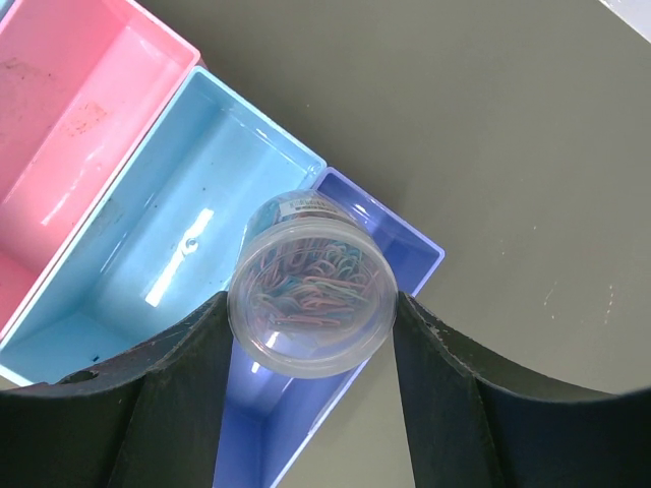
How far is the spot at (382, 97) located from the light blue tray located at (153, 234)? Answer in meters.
It's about 0.170m.
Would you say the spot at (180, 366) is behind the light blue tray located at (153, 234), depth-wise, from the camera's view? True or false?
False.
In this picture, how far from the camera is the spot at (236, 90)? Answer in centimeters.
The camera is 24.7cm from the spot at (236, 90).
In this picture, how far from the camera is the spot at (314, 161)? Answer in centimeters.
I'd estimate 19.3cm.
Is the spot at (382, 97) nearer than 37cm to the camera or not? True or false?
True.
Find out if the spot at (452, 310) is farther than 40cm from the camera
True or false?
False.
